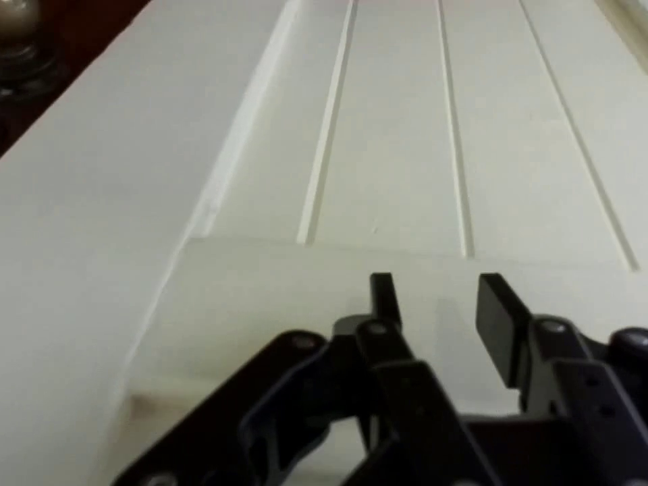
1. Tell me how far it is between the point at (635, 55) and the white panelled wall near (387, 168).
270 millimetres
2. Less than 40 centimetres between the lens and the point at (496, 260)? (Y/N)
Y
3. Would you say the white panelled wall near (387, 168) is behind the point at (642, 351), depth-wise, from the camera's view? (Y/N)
Y
